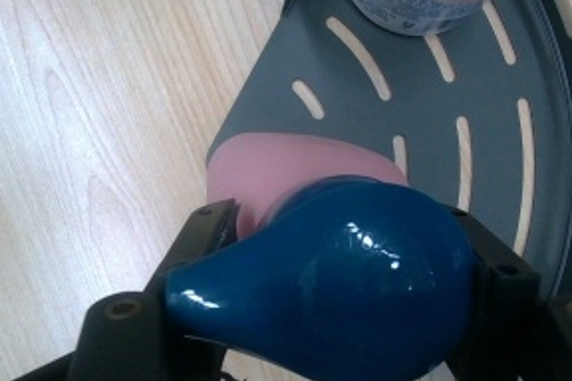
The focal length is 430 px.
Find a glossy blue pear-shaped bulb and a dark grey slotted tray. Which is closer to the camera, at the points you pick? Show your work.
Glossy blue pear-shaped bulb: pixel (334, 296), depth ≈ 7.6 cm
Dark grey slotted tray: pixel (306, 56), depth ≈ 23.9 cm
Depths: 7.6 < 23.9
Answer: glossy blue pear-shaped bulb
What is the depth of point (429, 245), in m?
0.079
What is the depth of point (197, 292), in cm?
7.5
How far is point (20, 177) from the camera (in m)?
0.225
